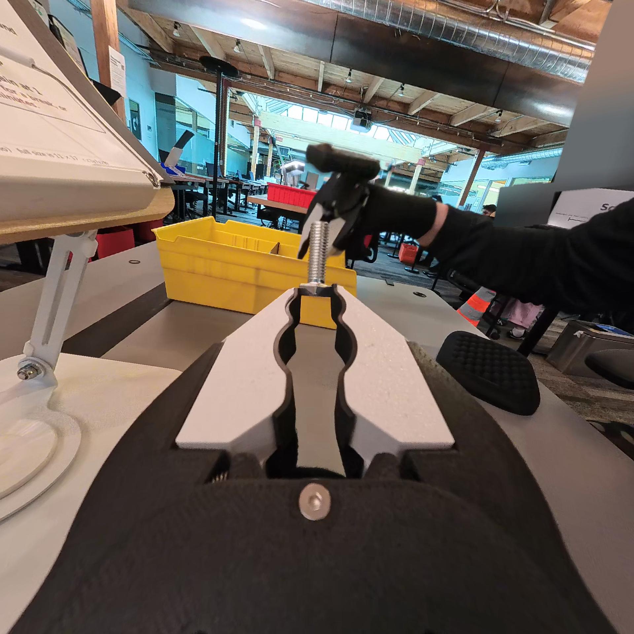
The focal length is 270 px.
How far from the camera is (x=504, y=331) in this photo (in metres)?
2.649

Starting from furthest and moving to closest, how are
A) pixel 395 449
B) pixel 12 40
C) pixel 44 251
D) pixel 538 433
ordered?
pixel 44 251, pixel 538 433, pixel 12 40, pixel 395 449

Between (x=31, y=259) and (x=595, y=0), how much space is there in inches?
224.40

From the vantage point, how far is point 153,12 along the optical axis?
313.3cm

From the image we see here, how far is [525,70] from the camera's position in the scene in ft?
10.713

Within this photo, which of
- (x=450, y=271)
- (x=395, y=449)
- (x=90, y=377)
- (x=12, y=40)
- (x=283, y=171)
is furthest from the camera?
(x=283, y=171)

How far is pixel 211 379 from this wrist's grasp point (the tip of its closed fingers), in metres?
0.086

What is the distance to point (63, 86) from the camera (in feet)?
0.595

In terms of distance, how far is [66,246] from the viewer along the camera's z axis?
175 millimetres

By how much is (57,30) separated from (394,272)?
372.7 cm

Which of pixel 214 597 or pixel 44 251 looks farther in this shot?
pixel 44 251

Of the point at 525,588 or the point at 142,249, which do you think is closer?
the point at 525,588

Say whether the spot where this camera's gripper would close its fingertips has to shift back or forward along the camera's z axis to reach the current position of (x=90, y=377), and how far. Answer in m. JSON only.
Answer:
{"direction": "forward", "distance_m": 0.088}

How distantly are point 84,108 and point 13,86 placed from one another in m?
0.050

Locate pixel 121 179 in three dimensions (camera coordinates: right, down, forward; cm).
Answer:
(-10.9, -7.7, 14.8)

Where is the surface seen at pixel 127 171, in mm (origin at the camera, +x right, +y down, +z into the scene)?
(-113, -87, 159)

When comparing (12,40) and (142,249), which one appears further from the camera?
(142,249)

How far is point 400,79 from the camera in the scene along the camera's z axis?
3.453 m

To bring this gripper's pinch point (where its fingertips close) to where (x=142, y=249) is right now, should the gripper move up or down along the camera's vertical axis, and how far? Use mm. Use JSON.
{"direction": "up", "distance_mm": 135}

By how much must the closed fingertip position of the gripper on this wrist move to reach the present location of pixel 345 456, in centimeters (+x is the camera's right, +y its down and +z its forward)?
(2.4, 13.2, 7.0)

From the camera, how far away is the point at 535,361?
7.207ft

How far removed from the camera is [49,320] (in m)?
0.199

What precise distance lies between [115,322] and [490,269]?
55.5 cm

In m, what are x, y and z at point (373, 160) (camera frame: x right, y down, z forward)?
(0.080, -0.221, 0.375)

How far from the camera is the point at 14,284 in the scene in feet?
5.544

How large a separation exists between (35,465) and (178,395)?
0.563 ft

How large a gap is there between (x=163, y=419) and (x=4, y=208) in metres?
0.109
